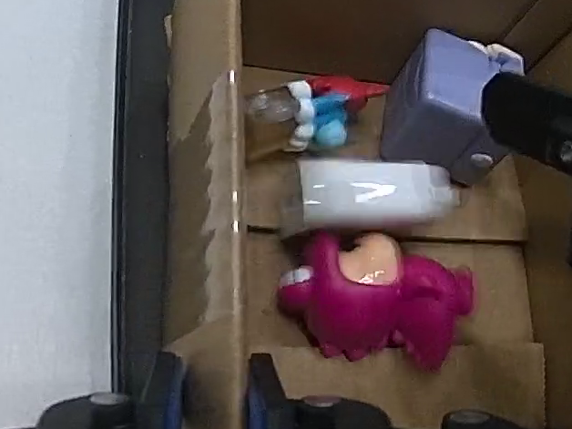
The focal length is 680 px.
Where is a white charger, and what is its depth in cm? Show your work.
Pixel: (372, 194)
Edges: (365, 160), (370, 229)
Span in pixels = √((370 − 365)² + (229 − 160)²) = 69 px
Physical span ≈ 2.4 cm
Distance from the camera = focal length × physical span / span in pixels = 680 × 2.4 / 69 = 23.7 cm
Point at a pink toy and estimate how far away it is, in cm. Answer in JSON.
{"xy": [367, 307], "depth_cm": 21.3}
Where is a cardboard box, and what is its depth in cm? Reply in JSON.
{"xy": [212, 184], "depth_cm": 15.5}
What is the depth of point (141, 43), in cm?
27.2
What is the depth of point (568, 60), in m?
0.236
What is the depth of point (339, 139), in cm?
24.6
